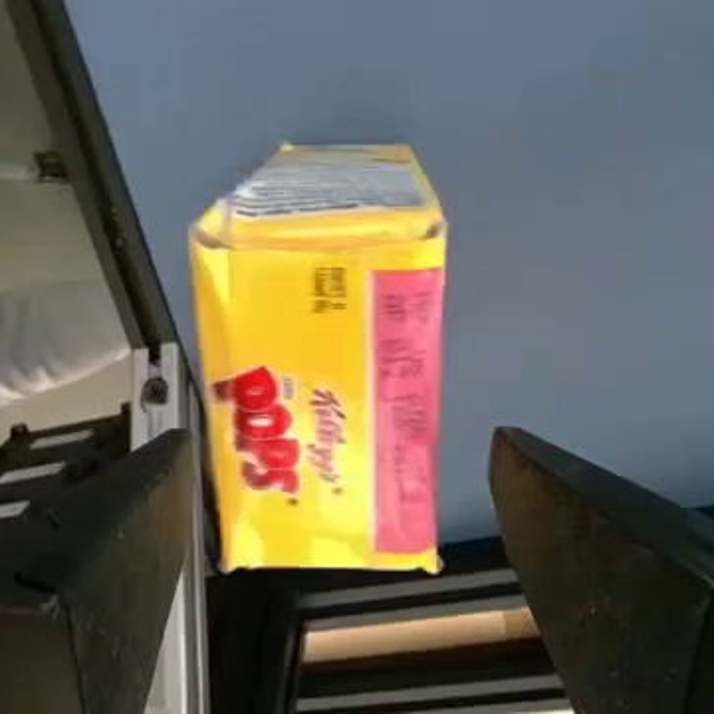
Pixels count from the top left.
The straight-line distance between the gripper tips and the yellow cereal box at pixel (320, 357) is 19 mm.
